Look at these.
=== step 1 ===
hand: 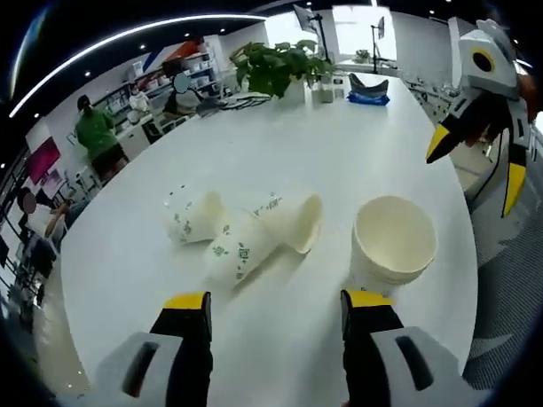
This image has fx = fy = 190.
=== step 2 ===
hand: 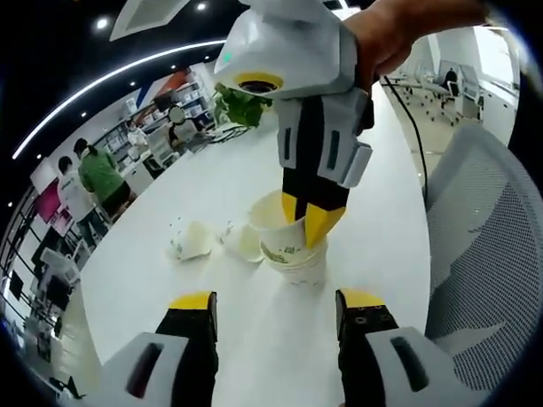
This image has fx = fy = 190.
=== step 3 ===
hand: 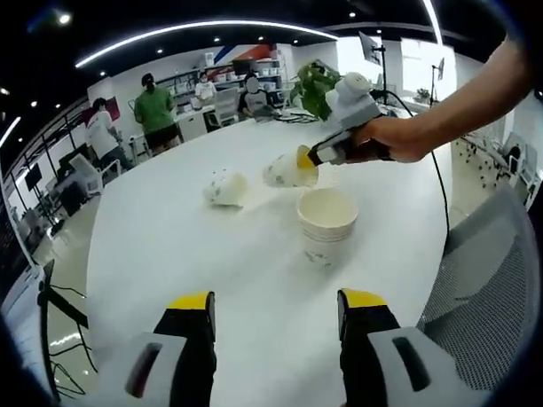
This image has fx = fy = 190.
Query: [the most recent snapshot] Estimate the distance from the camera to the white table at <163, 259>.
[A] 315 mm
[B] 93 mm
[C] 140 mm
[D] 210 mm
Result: A
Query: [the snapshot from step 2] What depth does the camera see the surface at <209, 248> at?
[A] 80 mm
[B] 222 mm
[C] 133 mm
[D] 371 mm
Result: D
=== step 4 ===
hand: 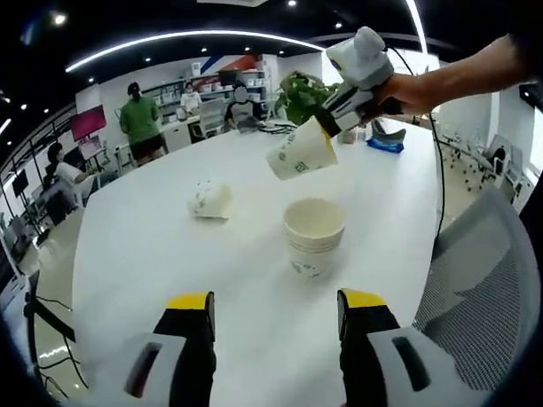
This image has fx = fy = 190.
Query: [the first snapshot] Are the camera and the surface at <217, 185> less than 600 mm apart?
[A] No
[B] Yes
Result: B
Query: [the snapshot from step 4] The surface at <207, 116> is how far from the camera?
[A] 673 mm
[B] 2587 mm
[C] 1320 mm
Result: B
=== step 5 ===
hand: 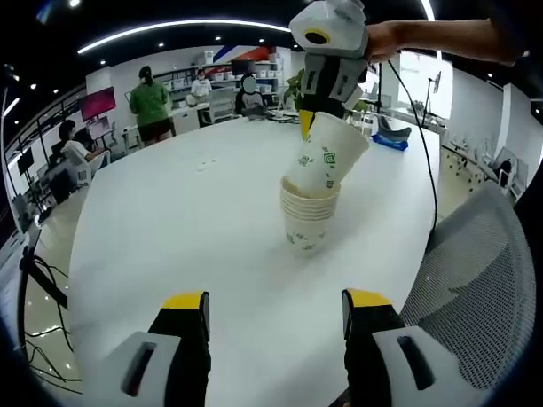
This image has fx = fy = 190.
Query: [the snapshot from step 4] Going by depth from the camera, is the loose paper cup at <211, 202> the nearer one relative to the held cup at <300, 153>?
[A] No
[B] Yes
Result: A
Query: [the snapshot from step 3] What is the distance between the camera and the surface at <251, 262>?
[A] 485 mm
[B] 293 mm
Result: B
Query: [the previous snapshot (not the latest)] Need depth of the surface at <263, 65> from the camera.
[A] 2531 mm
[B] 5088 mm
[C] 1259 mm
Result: B
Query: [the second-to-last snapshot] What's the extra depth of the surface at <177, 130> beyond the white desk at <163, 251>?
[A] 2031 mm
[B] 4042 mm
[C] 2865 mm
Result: A
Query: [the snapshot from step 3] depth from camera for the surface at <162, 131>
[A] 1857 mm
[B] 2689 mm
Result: A
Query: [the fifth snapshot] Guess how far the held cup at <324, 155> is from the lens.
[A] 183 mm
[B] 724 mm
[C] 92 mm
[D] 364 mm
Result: A
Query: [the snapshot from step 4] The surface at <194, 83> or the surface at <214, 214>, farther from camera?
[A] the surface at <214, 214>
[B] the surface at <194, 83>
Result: B
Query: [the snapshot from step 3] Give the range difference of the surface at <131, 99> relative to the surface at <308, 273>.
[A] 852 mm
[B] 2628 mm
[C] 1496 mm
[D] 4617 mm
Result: B
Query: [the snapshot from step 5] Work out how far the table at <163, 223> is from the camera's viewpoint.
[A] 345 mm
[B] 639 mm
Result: A
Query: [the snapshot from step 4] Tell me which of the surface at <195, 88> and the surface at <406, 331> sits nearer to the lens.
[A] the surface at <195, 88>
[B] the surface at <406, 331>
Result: B
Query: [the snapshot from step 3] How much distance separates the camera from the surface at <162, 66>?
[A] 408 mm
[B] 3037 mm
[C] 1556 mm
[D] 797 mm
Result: B
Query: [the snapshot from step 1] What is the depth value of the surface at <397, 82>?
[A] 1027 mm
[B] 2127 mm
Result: A
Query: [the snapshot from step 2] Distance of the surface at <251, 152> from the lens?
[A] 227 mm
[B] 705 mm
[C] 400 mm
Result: B
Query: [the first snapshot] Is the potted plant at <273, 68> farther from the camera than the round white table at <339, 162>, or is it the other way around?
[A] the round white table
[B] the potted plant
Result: B
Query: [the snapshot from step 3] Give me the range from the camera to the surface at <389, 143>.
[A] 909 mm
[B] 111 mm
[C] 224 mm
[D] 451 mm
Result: C
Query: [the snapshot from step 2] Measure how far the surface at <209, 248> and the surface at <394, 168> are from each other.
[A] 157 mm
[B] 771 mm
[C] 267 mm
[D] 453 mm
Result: D
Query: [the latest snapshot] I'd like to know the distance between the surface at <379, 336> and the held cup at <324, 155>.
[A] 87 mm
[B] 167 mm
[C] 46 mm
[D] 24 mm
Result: B
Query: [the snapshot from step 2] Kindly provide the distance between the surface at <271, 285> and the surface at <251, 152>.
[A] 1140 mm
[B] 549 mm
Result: B
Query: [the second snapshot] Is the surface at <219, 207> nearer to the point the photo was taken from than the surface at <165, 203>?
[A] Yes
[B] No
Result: A
